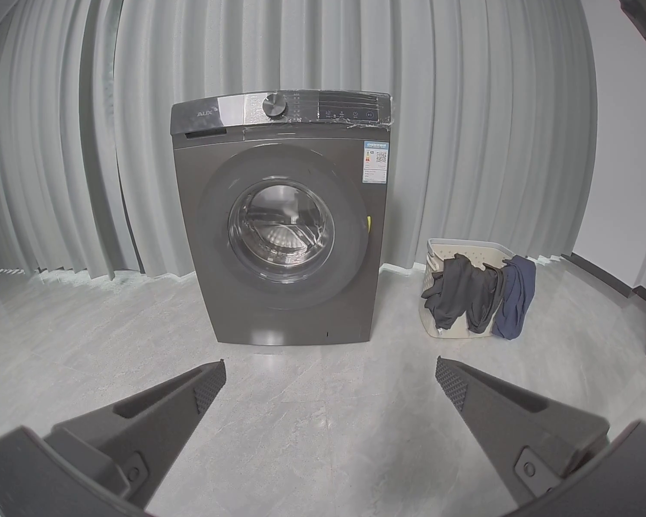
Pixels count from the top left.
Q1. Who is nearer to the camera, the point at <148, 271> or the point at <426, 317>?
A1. point at <426, 317>

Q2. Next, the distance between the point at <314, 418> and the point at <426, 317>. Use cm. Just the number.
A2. 59.2

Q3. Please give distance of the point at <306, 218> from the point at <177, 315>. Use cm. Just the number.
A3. 83.1

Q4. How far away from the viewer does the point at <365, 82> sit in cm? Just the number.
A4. 92.4

